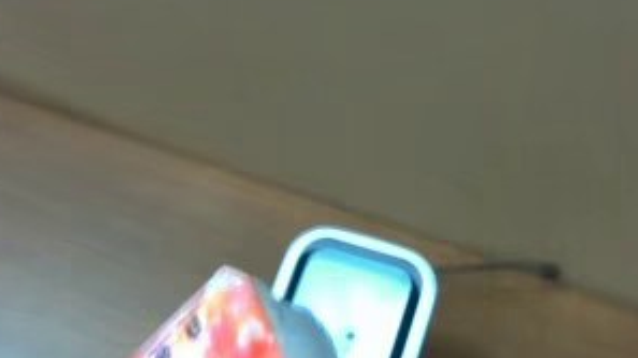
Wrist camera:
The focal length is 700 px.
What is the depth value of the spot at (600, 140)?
about 38.0 cm
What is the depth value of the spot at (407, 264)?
about 38.8 cm
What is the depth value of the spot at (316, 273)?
about 39.0 cm
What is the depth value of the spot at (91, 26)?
about 50.3 cm
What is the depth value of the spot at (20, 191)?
about 54.8 cm
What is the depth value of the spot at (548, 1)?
about 33.6 cm
